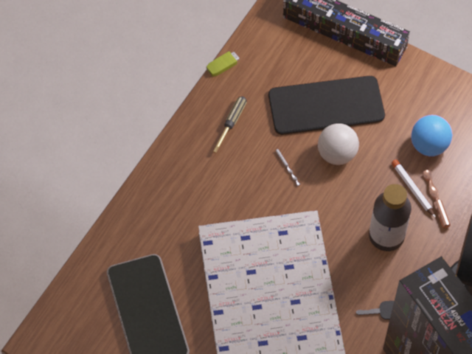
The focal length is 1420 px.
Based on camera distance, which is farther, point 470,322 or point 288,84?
point 288,84

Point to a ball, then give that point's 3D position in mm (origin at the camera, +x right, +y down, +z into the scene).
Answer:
[431,135], at (268, -57, 1940)

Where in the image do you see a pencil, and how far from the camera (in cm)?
(412, 186), 195.1 cm

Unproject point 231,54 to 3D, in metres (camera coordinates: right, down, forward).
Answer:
(-0.007, -0.178, 2.055)

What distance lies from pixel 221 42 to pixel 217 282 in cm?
124.0

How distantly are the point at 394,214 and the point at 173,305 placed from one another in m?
0.314

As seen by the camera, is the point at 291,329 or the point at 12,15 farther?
the point at 12,15

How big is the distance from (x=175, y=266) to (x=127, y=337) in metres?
0.122

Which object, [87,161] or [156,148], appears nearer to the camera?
[156,148]

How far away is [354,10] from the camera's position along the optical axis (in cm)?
205.1

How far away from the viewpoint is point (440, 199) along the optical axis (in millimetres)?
1952

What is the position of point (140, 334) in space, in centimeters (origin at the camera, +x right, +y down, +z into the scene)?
(-12.5, 20.6, 184.8)

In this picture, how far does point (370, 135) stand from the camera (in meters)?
2.001

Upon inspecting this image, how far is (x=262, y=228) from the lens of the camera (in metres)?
1.906

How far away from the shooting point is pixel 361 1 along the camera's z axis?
121.42 inches

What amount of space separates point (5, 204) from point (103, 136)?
247mm

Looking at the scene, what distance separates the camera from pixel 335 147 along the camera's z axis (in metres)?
1.934

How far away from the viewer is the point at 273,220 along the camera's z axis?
6.274 feet

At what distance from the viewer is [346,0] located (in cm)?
308.5
